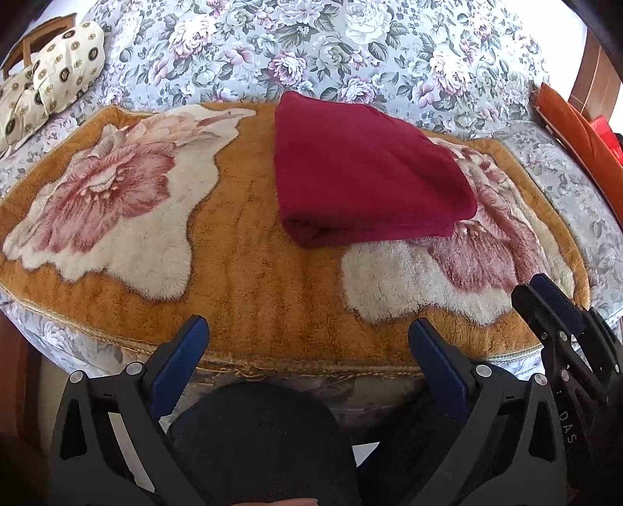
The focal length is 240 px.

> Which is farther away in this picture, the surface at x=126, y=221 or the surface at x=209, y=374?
surface at x=126, y=221
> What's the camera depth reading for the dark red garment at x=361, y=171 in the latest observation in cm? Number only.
20.2
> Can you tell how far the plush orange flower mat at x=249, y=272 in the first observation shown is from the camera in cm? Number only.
18.6
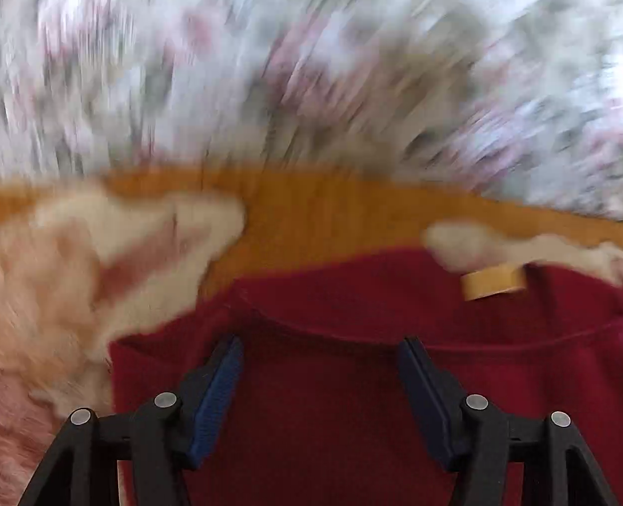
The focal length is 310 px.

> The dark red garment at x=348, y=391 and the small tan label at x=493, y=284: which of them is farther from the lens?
small tan label
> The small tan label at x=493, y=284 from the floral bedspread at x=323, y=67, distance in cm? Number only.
19.1
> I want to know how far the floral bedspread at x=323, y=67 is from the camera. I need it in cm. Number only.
19.8
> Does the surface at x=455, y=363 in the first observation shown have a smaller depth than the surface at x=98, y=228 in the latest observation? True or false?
True.
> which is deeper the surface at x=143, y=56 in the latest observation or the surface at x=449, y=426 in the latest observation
surface at x=143, y=56 in the latest observation
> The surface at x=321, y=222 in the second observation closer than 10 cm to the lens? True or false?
False.
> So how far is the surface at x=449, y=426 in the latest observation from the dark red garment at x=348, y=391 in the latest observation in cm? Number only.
6.6
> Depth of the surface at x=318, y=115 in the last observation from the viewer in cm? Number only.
22.0
